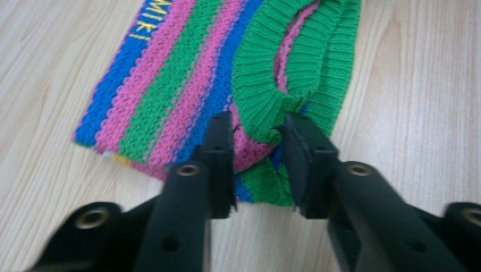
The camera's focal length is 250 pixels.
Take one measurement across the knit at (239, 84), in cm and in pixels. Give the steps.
Physical size ≈ 14.0 cm
Edge pixels: (117, 53), (338, 110)
Apparent size = sqrt((338 - 117)^2 + (110 - 53)^2) = 228 px
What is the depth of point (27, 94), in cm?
19.3
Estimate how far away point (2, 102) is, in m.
0.197
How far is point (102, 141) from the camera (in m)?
0.137
